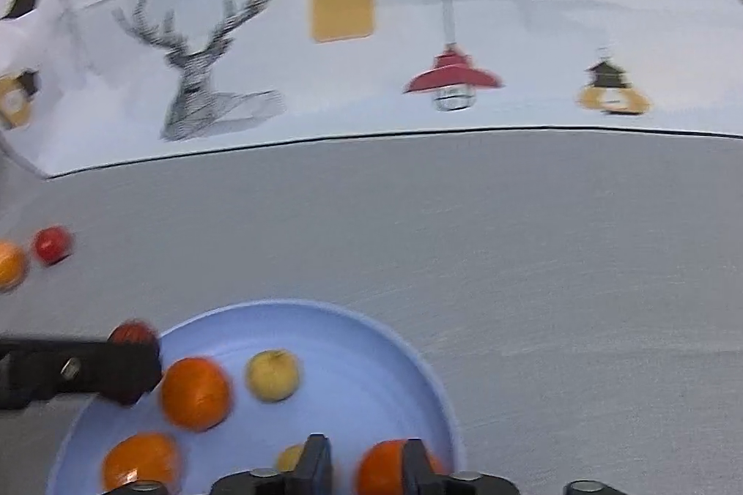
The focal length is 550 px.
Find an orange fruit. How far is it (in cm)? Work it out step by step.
Position in the image: (194, 392)
Opposite edges: (196, 356), (196, 430)
Size in pixels = 430 - 356 = 74 px
Real size ≈ 3.6 cm
Depth = focal length × real size / size in pixels = 550 × 3.6 / 74 = 26.8 cm
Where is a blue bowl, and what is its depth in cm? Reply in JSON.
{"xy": [365, 388], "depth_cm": 26.6}
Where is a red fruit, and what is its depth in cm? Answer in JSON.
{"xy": [51, 242], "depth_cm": 37.4}
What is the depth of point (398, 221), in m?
0.348
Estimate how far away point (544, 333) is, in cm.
27.5
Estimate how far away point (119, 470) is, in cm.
22.7
